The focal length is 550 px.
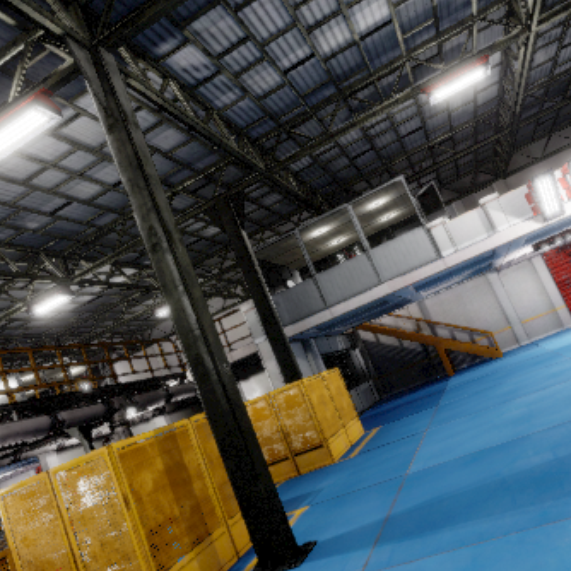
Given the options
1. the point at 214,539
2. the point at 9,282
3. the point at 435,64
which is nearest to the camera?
the point at 214,539

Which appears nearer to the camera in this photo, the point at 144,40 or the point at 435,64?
the point at 144,40

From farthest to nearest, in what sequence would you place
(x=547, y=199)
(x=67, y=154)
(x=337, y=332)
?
(x=337, y=332)
(x=547, y=199)
(x=67, y=154)

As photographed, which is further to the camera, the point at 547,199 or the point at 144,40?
the point at 547,199

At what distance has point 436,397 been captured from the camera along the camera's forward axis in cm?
1939

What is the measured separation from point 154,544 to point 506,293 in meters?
24.6

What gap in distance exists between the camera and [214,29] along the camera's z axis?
432 inches

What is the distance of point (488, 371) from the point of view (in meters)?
21.2

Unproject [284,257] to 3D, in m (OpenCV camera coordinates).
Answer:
(-0.05, -1.12, 22.03)

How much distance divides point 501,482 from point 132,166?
667 cm

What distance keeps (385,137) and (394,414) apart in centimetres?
990

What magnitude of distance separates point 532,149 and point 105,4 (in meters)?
24.6

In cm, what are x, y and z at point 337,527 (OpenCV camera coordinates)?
(75, 349, 783)

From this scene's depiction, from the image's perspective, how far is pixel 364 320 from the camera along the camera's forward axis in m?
25.6

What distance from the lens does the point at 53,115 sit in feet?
29.6

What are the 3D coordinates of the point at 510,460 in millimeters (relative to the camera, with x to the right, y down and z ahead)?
(3176, 2484, 7759)

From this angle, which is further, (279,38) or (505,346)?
(505,346)

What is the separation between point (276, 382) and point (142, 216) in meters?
11.6

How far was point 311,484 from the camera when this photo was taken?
39.4 feet

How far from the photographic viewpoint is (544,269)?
2708 cm

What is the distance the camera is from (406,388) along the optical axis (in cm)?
2908

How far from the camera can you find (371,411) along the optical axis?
24.2 m

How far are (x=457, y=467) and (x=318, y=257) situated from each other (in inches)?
649
